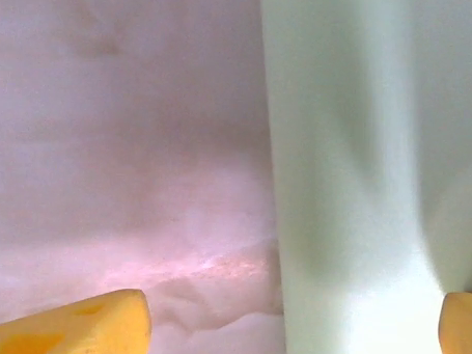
### how far left-right is the green paper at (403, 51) relative to the hand
3.0 centimeters right

### up or down, gripper frame, gripper line to the green paper, how far
5.0 centimeters up

### How far must I push the gripper forward so the fingertips line up with the green paper?
about 4.7 centimeters

